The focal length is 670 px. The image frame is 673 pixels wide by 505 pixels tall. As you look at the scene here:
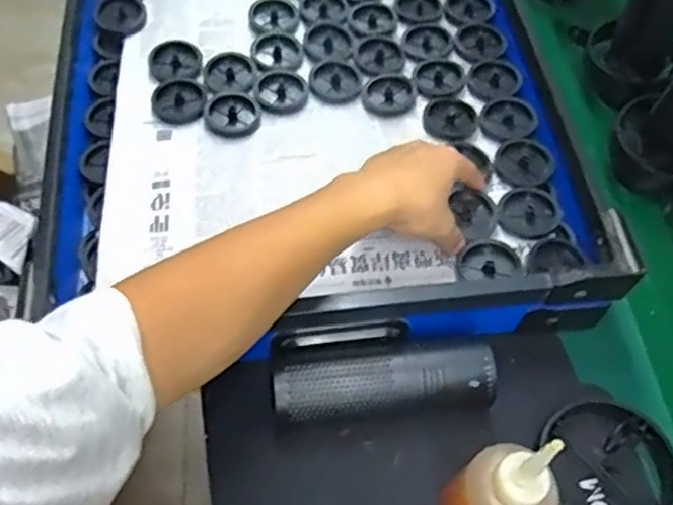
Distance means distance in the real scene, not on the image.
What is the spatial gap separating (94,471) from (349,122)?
1.412 feet

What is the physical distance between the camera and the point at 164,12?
761 mm

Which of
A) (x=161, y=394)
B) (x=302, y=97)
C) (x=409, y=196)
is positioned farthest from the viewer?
(x=302, y=97)

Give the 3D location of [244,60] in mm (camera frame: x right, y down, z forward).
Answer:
(-96, -201, 705)

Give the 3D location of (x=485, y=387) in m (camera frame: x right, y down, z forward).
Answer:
(0.111, 0.100, 0.499)

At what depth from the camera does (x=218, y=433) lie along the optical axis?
51.1 centimetres

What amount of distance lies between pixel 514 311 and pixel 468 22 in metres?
0.364

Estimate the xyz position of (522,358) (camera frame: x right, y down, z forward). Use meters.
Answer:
(0.154, 0.088, 0.558)

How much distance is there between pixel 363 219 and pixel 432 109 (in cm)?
25.1

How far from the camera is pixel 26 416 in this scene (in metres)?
0.293

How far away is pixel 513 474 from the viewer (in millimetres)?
391

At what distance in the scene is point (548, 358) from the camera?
559mm

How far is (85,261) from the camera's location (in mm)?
574

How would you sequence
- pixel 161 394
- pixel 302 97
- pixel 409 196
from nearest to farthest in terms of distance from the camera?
pixel 161 394
pixel 409 196
pixel 302 97

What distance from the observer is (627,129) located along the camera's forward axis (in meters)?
0.659

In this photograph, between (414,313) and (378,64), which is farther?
(378,64)

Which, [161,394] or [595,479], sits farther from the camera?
[595,479]

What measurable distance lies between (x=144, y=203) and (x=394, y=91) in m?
0.271

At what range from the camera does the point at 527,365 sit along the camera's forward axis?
55.5 cm

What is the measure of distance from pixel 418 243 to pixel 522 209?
4.02 inches

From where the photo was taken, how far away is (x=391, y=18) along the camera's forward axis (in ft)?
2.446

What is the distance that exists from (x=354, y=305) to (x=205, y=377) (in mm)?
127
